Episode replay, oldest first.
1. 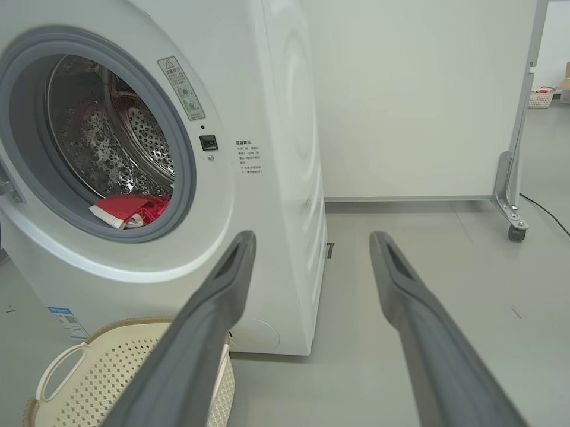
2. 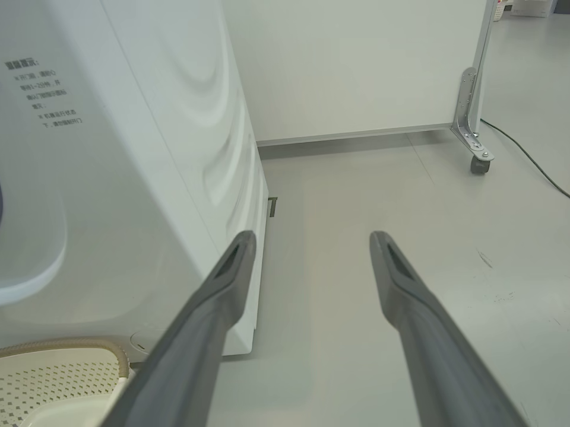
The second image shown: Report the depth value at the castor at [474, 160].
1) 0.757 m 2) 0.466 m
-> 1)
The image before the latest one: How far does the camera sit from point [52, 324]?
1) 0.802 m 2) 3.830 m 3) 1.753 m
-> 1)
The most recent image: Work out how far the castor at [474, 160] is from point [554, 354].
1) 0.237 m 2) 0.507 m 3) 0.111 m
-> 2)
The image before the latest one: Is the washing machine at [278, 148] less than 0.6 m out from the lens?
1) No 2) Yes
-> 2)
